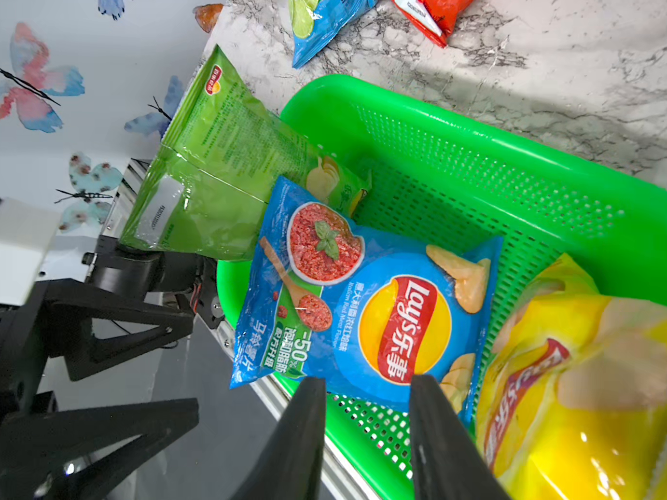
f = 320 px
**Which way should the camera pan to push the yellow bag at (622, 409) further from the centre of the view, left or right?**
Left.

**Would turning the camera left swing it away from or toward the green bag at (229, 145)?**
Toward.

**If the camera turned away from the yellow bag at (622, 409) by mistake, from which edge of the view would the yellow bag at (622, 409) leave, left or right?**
Right.

